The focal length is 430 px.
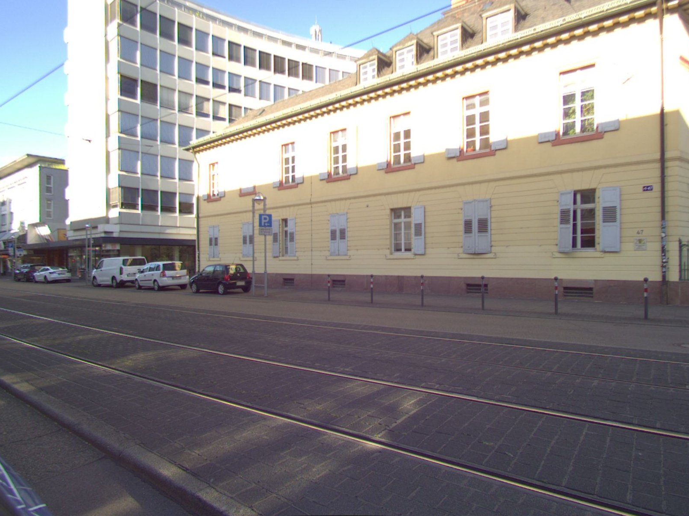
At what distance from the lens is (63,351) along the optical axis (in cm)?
711

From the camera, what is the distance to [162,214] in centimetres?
4018

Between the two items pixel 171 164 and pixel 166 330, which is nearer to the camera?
pixel 166 330

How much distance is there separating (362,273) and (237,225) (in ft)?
32.4

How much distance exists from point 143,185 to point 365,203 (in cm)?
2719

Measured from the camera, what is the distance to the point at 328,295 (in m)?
18.8

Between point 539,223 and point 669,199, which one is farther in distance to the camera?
point 539,223

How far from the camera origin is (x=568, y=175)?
1454 cm

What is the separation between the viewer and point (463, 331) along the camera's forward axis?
29.6 ft

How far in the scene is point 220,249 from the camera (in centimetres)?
2713

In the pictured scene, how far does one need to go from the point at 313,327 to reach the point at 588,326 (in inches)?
242

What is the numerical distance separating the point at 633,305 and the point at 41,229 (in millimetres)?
60179

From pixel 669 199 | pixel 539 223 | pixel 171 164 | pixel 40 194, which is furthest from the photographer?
pixel 40 194

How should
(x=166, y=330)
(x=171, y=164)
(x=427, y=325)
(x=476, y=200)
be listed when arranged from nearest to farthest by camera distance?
(x=166, y=330), (x=427, y=325), (x=476, y=200), (x=171, y=164)

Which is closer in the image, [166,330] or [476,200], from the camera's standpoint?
[166,330]

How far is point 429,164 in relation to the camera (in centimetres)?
1784

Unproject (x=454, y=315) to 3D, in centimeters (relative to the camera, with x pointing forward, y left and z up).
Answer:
(1197, -307, -156)

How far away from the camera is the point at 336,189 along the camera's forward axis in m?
21.0

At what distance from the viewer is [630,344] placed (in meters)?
7.36

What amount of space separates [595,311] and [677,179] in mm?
4763

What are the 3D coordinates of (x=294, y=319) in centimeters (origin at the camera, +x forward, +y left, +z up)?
(1084, 126, -150)

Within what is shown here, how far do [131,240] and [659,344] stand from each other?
3755cm

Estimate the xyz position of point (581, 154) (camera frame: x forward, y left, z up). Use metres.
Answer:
(14.29, -7.88, 3.36)
